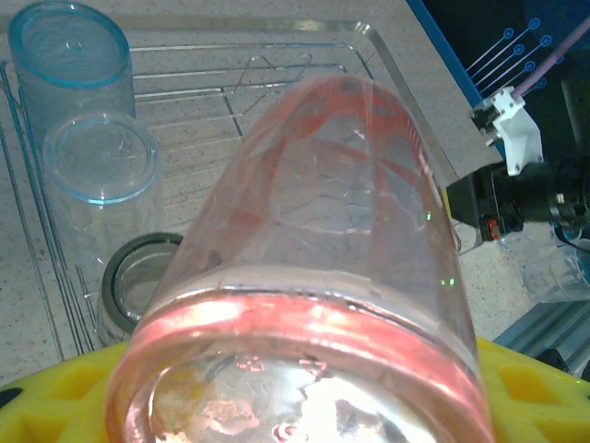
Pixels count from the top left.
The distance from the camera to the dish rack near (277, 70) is 51.1 centimeters.
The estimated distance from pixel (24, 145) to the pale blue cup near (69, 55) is 17.6 centimeters.
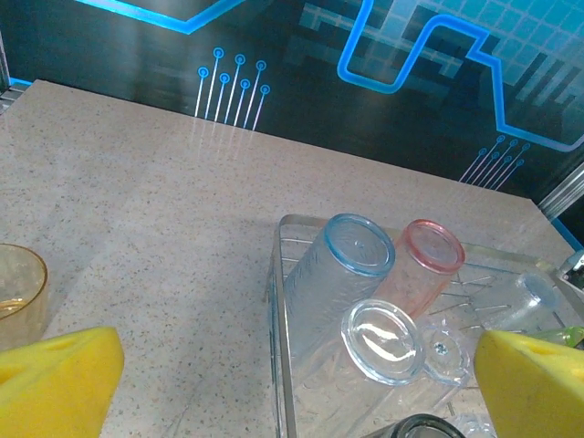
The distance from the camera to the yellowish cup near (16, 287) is 31.9 centimeters.
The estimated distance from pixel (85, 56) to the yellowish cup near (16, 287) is 42.3 centimeters.
